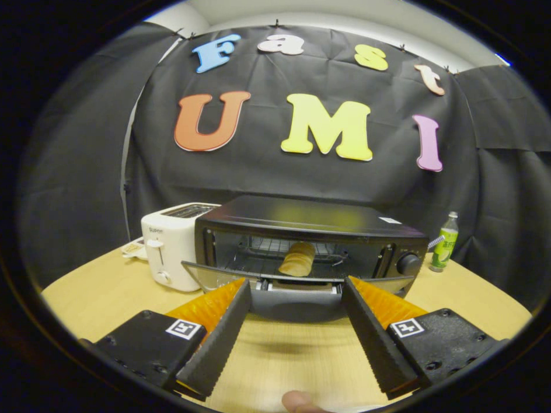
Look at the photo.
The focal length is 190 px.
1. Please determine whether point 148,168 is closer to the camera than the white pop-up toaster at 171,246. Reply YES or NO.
NO.
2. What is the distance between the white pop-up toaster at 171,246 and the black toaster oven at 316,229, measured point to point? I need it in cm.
About 23.4 centimeters.
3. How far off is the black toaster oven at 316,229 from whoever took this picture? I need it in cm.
About 22.1 centimeters.
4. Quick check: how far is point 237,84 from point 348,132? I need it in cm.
About 51.7 centimeters.
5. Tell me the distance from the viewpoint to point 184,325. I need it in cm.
About 6.7 centimeters.
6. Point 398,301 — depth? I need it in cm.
About 8.7 centimeters.
